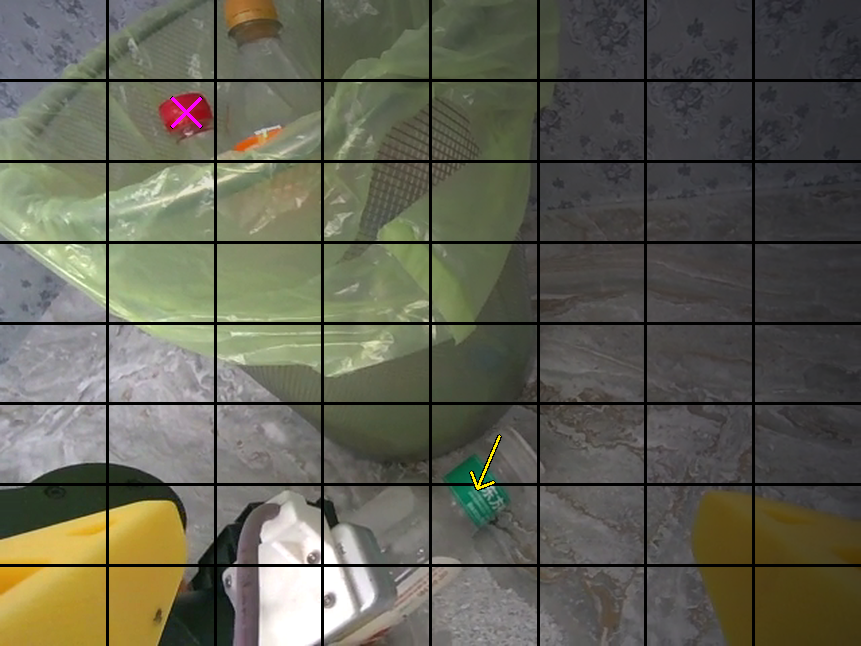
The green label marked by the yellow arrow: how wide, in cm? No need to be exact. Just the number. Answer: 3
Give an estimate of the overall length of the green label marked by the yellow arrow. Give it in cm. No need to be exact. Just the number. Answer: 4
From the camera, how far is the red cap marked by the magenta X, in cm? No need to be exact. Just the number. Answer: 34
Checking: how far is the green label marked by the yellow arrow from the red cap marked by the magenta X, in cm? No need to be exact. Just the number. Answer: 31
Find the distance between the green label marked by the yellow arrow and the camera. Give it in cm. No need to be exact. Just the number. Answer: 32
